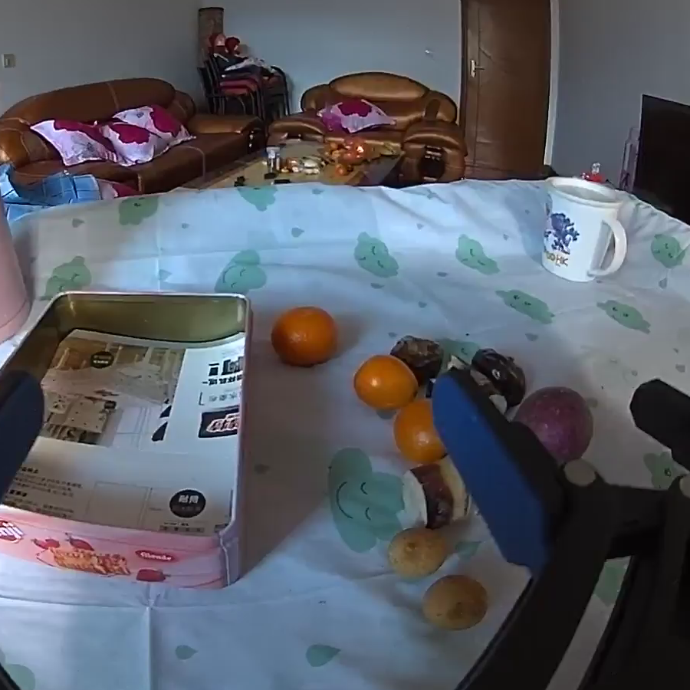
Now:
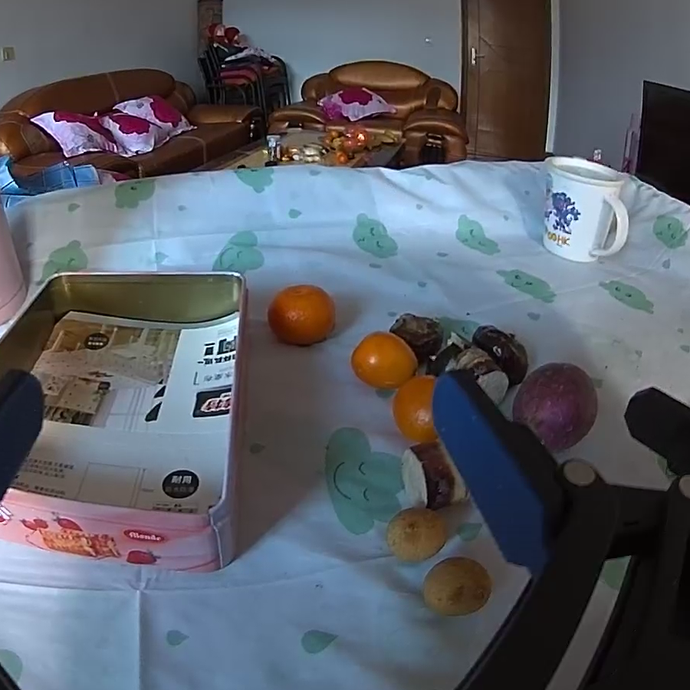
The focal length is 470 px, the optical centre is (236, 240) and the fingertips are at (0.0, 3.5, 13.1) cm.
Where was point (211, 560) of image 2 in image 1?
[218, 577]
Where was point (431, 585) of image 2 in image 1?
[430, 601]
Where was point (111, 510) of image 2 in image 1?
[123, 532]
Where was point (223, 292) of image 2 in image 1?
[228, 313]
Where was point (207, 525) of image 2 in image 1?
[216, 546]
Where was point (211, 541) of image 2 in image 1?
[219, 560]
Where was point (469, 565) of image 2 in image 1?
[467, 582]
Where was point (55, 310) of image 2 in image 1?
[60, 327]
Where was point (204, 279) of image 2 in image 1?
[209, 300]
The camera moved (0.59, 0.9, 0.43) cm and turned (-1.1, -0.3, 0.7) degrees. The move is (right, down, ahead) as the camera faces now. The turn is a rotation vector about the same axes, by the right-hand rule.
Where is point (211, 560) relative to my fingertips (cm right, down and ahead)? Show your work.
In image 1: (218, 577)
Lens distortion: too large to triangulate
Depth by eye ≈ 16.4 cm
Right of the camera ≈ -1.0 cm
Down from the camera ≈ 13.4 cm
From the fingertips = (right, down, depth) − fingertips = (-1.0, 13.4, 16.4) − (0.0, 3.5, 13.1) = (-1.0, 9.9, 3.3) cm
Between the fingers? no
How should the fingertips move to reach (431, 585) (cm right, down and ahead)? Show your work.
In image 1: (430, 601)
Lens distortion: too large to triangulate
Depth by eye ≈ 13.9 cm
Right of the camera ≈ 7.9 cm
Down from the camera ≈ 13.9 cm
From the fingertips = (right, down, depth) − fingertips = (7.9, 13.9, 13.9) − (0.0, 3.5, 13.1) = (7.9, 10.4, 0.8) cm
Between the fingers? no
